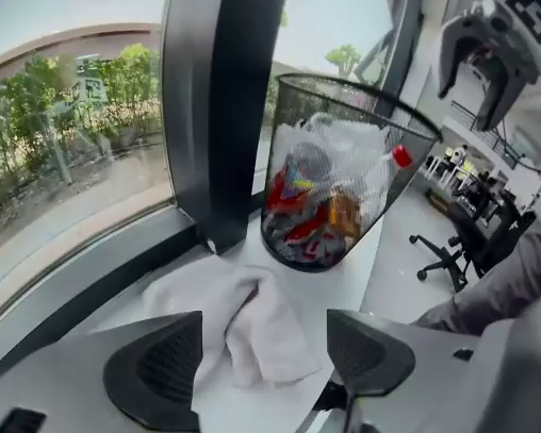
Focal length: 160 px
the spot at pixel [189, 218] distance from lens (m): 0.223
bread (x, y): not found
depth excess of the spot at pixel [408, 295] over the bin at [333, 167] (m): 0.488
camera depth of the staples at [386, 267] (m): not in this picture
